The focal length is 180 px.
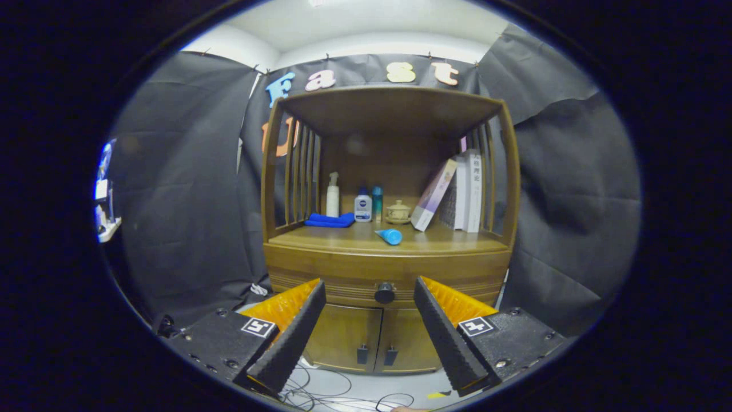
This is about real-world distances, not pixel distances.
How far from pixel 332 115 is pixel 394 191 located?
362 millimetres

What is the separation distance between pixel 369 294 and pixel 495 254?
26.9 centimetres

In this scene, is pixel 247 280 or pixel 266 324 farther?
pixel 247 280

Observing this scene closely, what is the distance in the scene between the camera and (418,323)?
303 mm

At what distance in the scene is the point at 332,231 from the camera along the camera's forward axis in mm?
483

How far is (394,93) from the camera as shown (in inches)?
12.73

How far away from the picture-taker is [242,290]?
0.81 meters

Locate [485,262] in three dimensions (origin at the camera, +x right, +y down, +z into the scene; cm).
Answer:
(22.7, 12.4, 30.0)

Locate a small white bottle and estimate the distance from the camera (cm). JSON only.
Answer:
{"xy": [362, 206], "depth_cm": 62.1}

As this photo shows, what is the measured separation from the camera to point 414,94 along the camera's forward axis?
321 mm

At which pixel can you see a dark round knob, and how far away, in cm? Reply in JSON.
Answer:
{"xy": [385, 293], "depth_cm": 28.3}

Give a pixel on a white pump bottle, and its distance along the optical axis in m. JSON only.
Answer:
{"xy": [333, 195], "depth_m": 0.628}

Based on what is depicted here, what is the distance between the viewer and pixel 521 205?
0.75 m

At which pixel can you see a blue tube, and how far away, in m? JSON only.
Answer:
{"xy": [390, 236], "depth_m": 0.357}

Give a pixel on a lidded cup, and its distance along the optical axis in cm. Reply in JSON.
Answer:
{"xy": [397, 212], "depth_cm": 57.8}

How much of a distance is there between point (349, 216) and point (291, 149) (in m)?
0.32

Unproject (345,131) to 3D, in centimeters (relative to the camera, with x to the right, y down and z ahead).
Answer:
(-8.8, -30.8, 58.3)

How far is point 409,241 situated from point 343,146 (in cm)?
47.5

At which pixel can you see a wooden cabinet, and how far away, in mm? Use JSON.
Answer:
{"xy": [389, 171], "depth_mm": 647}

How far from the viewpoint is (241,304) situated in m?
0.75

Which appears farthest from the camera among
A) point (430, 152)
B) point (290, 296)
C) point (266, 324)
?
point (430, 152)

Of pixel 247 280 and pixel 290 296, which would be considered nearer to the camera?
pixel 290 296

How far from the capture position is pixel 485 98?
28.1cm
